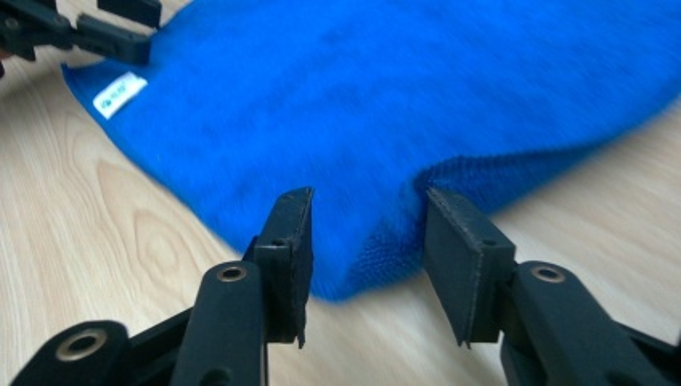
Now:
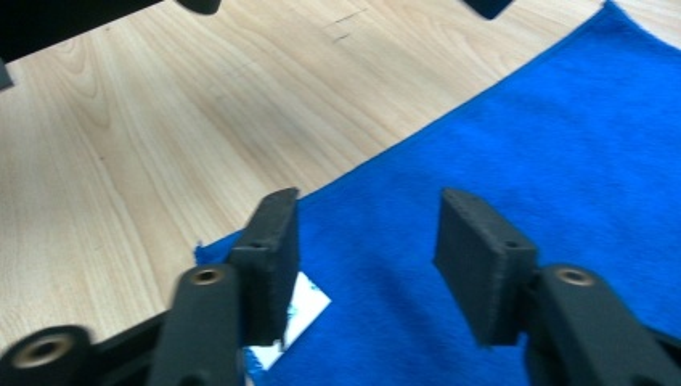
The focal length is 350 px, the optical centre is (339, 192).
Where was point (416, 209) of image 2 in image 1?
[201, 34]
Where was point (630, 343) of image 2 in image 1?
on the gripper
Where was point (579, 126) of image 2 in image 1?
out of view
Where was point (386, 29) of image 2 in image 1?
out of view
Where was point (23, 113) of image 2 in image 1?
out of view
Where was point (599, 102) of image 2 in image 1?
out of view
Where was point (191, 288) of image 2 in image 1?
on the gripper
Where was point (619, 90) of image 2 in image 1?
out of view
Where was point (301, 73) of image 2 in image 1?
out of view
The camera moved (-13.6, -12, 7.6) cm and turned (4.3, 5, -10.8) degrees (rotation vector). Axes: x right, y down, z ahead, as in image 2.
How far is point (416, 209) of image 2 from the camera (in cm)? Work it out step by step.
Same point in image 1: (201, 34)
Lens distortion: small
Corrected for the turn = (201, 34) rotated by (-4.3, -5, 10.8) degrees = (200, 34)
Shift in x = 200 - 416 = -216 px
Pixels from centre = 200 - 339 = -139 px
Depth = (focal length × move right - pixels from centre × move ahead) / shift = (350 × (-13.6) - (-139) × 7.6) / (-216) = (-4760 - (-1056.4)) / (-216) = -3703.6 / (-216) = 17.1 cm
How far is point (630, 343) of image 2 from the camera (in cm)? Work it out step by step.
Same point in image 1: it moves with the camera, so can't triangulate
Depth by eye ≈ 5.0 cm
